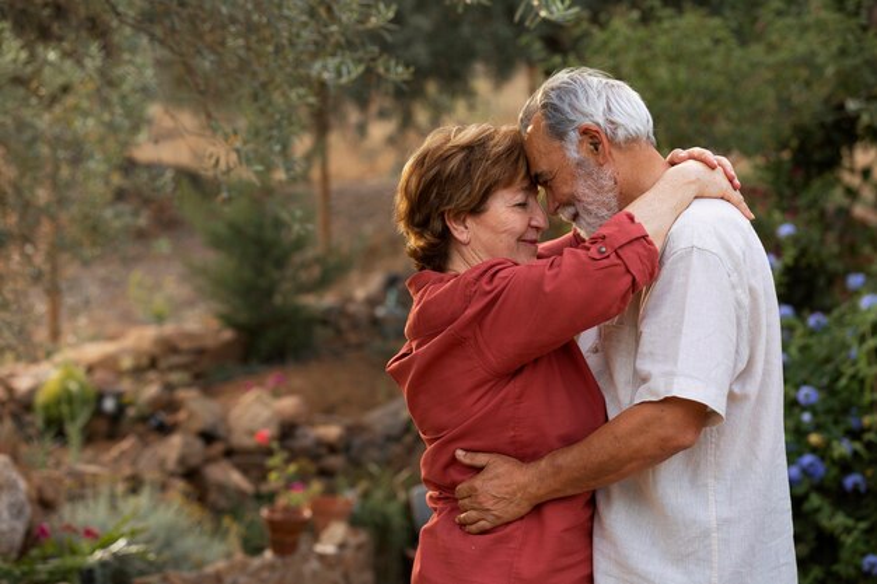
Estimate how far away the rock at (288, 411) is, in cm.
860.2
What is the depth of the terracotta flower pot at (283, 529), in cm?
590.2
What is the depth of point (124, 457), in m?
7.773
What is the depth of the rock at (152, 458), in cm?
764.5
